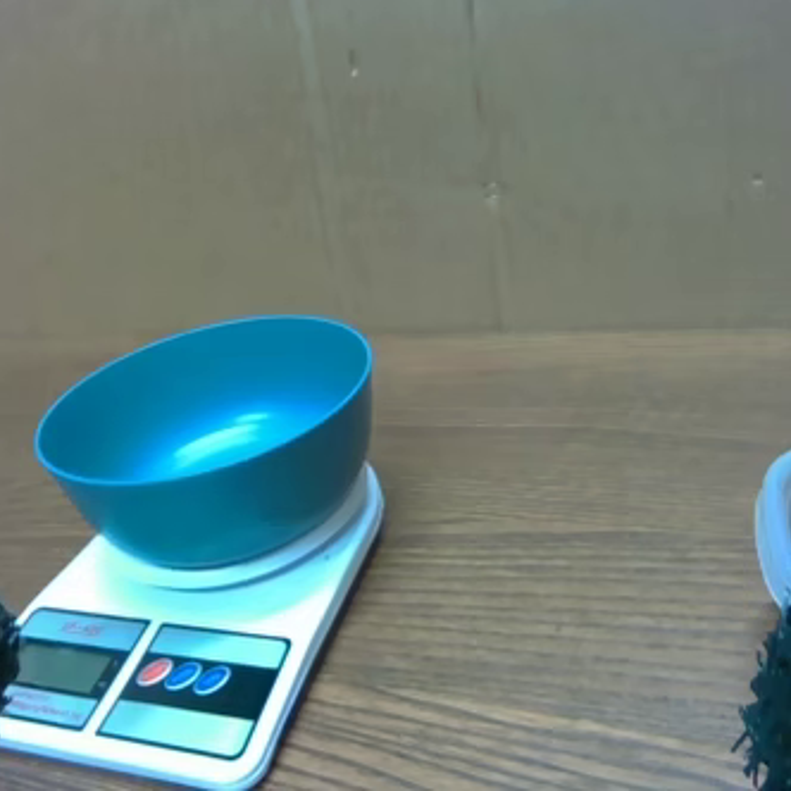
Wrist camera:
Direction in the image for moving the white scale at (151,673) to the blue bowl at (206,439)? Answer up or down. Up.
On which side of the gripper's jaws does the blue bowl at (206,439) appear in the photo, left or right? Left.
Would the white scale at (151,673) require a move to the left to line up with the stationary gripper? No.
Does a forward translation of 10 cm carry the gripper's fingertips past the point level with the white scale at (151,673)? No.
